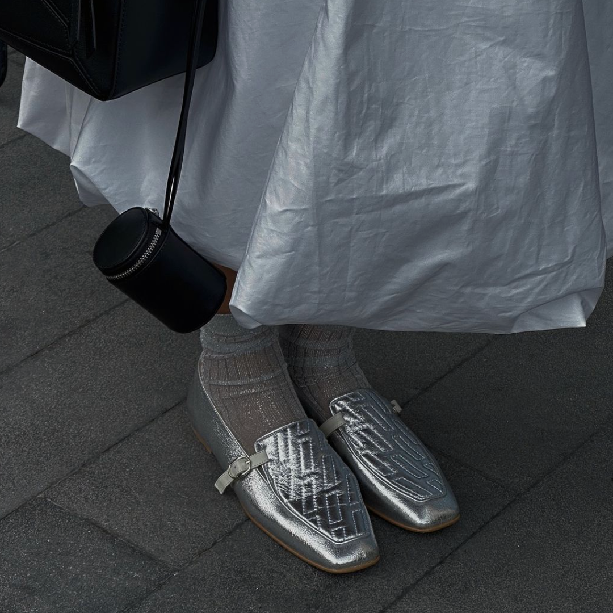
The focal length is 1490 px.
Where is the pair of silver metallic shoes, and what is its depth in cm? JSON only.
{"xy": [331, 477], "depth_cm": 149.5}
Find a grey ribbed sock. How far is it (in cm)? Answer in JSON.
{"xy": [247, 378], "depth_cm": 156.1}
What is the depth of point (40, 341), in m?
1.764
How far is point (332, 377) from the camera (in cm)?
159.1
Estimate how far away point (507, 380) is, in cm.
170.8
